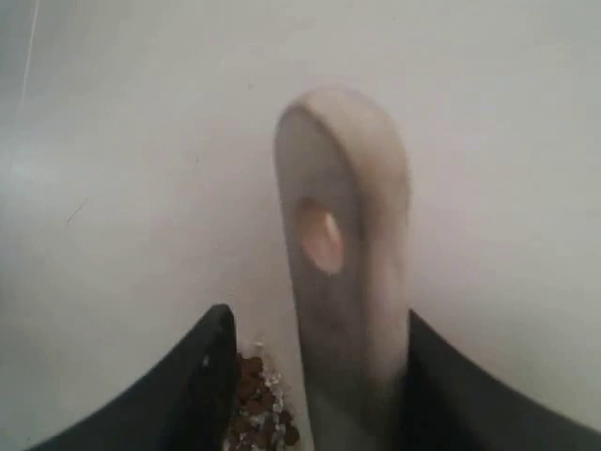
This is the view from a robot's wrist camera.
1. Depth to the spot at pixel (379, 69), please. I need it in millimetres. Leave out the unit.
205
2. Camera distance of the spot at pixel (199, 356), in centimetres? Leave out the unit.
9.2
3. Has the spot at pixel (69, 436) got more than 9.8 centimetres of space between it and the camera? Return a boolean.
false
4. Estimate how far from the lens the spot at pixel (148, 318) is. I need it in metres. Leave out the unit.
0.345
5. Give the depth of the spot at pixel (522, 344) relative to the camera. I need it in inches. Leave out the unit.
5.8
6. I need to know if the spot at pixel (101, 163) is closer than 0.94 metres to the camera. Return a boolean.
true
